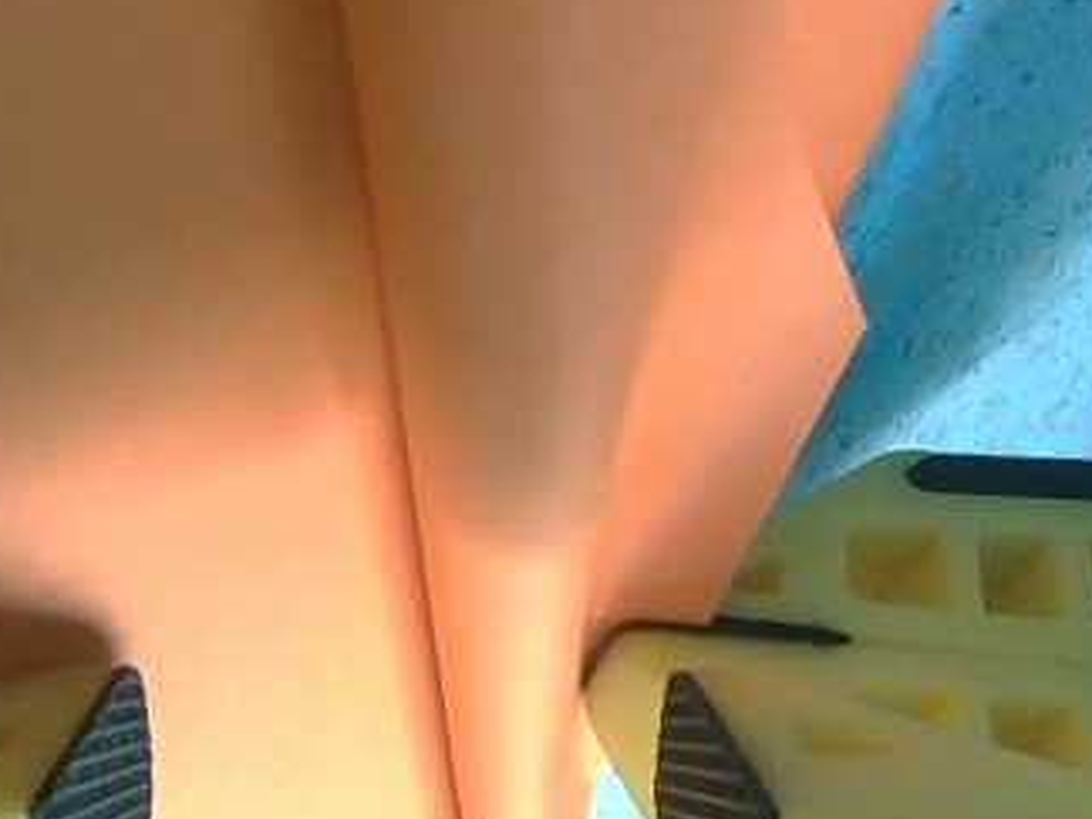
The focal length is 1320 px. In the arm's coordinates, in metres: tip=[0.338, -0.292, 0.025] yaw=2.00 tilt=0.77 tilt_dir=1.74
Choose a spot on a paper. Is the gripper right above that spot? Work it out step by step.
Paper: pixel (45, 116)
Going straight down, the gripper lands at: (271, 607)
Error right in the picture ≈ -0.011 m
Error up in the picture ≈ 0.049 m
Picture right, in the arm's axes = (cos(yaw), sin(yaw)) = (cos(2.00), sin(2.00)) = (-0.416, 0.909)
Picture up, in the arm's axes = (-sin(yaw), cos(yaw)) = (-0.909, -0.416)
Move = error right * picture right + error up * picture up = -0.011 * (-0.416, 0.909) + 0.049 * (-0.909, -0.416) = (-0.040, -0.030) m
Goal = tip + move = (0.338, -0.292) + (-0.040, -0.030) = (0.298, -0.322) m
Distance to move = sqrt((-0.040)^2 + (-0.030)^2) = 0.050 m
Lined up (within 0.02 m)? 0.050 >= 0.02, so no
